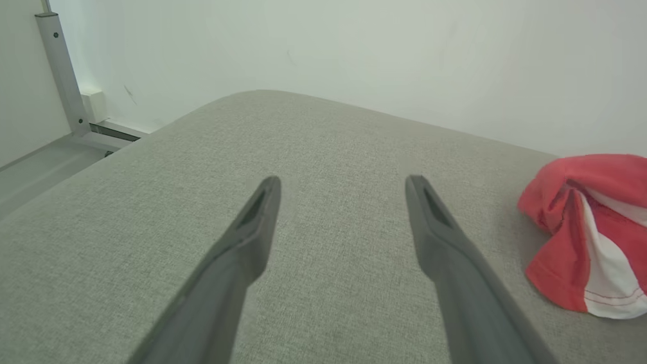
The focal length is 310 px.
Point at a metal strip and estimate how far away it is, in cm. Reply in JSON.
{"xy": [51, 32], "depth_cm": 67.4}
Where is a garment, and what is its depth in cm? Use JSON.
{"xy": [628, 260], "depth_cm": 20.7}
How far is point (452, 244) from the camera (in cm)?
7.7
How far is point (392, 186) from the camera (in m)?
0.312
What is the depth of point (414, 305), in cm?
21.3
